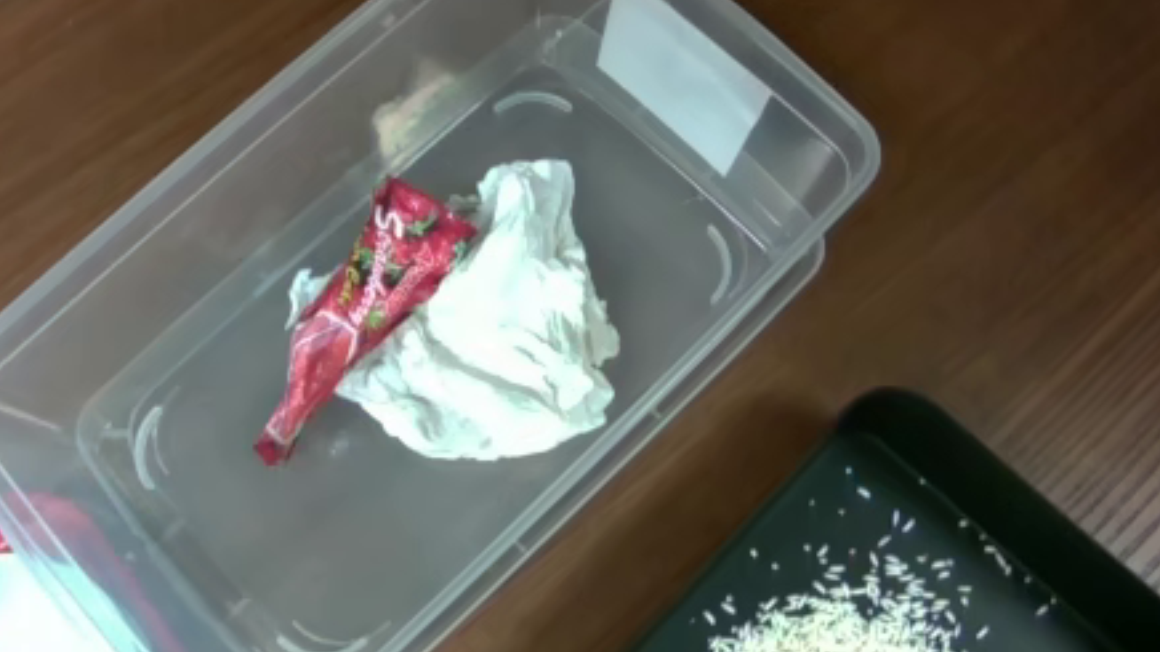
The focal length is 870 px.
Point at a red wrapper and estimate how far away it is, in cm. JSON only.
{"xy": [411, 246], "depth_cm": 38.0}
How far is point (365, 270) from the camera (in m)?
0.383
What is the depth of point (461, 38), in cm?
39.3
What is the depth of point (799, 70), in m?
0.323
